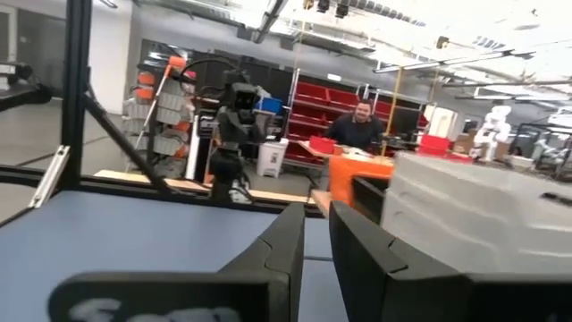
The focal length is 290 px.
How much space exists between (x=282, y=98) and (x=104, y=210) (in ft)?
12.257

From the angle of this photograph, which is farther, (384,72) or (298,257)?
(384,72)

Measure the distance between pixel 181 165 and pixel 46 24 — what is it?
10.543 ft

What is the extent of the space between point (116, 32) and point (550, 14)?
227.70 inches

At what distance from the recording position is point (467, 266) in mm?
197

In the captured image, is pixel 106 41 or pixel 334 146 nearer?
pixel 334 146

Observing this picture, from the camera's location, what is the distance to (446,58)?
4.310m

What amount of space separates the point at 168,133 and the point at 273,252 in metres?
2.886

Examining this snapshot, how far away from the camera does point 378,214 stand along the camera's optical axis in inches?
14.33

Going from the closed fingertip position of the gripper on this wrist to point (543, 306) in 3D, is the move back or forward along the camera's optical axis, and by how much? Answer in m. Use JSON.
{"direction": "back", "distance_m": 0.074}

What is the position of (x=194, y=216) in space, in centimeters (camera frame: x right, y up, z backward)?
(-21.2, -12.3, -65.8)

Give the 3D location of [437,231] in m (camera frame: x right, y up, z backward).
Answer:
(0.117, -0.054, -0.224)

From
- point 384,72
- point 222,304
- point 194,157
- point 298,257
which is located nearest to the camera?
point 222,304

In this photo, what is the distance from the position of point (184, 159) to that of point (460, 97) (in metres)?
4.392

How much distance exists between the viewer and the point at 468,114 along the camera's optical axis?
468.4 cm

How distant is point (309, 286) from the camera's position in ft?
1.618

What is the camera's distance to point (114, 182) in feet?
2.293

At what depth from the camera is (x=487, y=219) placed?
0.190 meters

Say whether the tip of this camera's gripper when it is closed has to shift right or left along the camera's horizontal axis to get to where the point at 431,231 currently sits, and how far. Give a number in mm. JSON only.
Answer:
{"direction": "right", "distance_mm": 105}

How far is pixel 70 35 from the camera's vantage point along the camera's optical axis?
586mm

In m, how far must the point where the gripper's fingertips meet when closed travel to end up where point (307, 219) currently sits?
0.685

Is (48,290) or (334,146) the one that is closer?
(48,290)

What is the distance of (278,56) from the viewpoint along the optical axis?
4766 millimetres

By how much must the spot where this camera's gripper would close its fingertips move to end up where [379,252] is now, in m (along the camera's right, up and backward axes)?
(0.010, -0.002, 0.044)

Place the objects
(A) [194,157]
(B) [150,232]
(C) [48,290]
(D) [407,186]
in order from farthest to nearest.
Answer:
1. (A) [194,157]
2. (B) [150,232]
3. (C) [48,290]
4. (D) [407,186]

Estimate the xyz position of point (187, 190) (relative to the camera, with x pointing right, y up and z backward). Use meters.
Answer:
(-0.261, -0.073, -0.752)

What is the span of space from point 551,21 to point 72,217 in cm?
484.2
